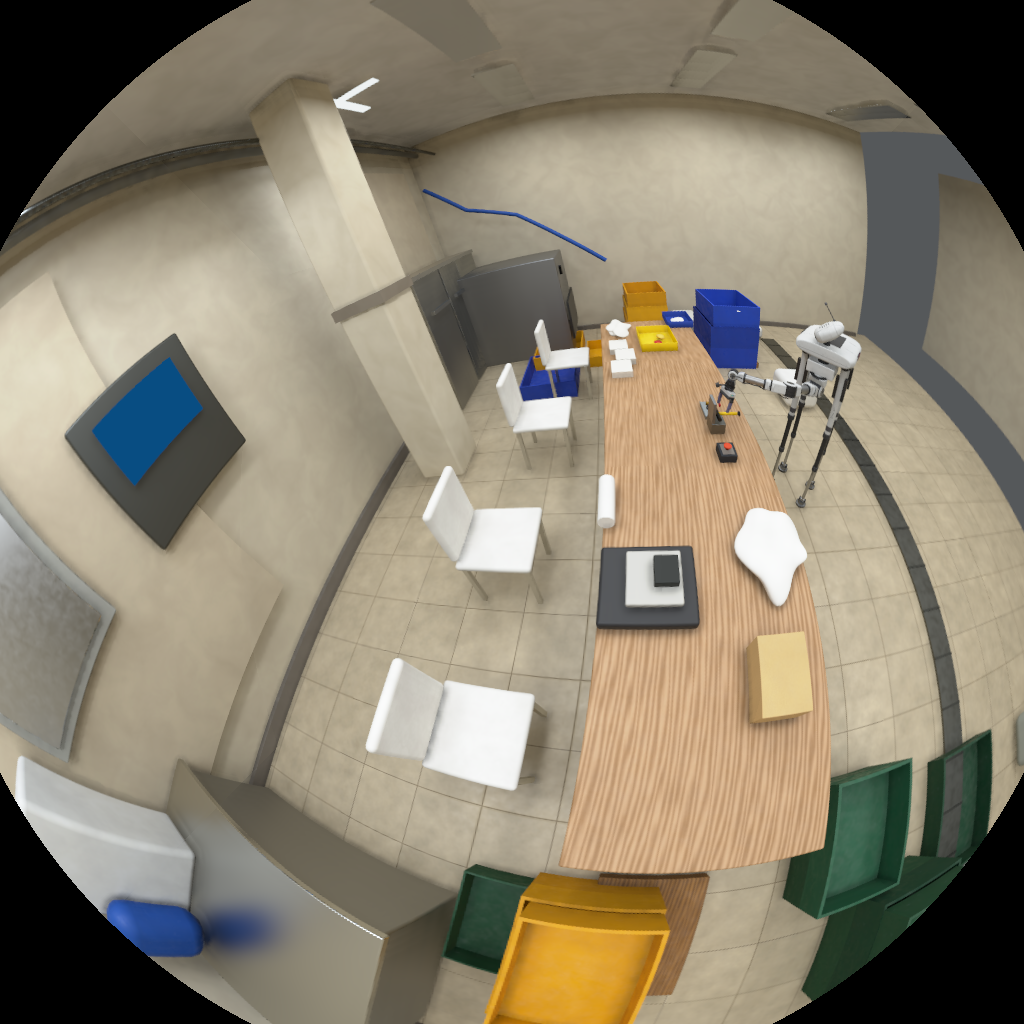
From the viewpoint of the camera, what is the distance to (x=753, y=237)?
3369 millimetres

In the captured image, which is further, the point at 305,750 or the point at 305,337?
the point at 305,337

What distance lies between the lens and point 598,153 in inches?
120.80

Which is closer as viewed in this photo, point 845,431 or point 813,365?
point 813,365

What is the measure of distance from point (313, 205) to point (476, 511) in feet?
8.935

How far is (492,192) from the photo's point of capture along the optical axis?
12.726 ft

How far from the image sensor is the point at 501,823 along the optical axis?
4.663 ft

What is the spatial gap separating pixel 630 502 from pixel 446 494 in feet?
3.459

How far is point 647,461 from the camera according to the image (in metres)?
1.943

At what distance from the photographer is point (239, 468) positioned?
2041 mm

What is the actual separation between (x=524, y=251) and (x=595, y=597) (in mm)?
5499

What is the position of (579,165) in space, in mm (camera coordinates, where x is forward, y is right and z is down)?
(3299, 1025, -5263)

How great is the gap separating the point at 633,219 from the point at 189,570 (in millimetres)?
6798

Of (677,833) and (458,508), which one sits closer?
(677,833)

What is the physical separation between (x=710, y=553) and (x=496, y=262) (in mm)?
5647

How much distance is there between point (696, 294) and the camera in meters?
3.749

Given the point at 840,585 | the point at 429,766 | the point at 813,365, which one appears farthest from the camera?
the point at 840,585

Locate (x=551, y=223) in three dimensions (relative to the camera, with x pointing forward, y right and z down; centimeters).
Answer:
(418.8, 63.5, -463.5)

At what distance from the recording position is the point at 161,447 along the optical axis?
1.288 m

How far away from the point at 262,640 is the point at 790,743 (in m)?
3.329

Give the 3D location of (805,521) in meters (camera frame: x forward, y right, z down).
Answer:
(2.092, 2.369, 0.077)

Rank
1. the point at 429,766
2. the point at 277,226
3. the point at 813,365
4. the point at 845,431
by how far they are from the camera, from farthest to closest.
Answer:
the point at 845,431 → the point at 277,226 → the point at 813,365 → the point at 429,766

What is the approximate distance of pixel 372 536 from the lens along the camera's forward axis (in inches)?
130.84
